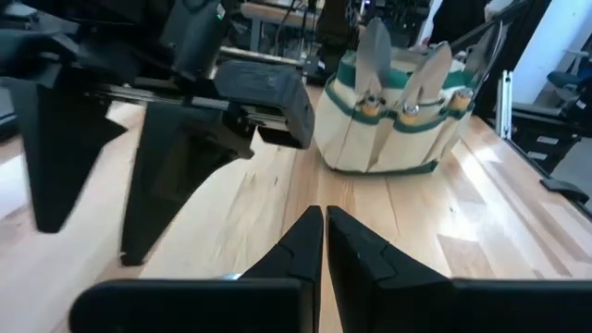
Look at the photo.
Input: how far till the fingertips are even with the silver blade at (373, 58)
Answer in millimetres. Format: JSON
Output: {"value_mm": 224}
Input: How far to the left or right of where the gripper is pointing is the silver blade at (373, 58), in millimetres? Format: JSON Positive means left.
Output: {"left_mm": -65}
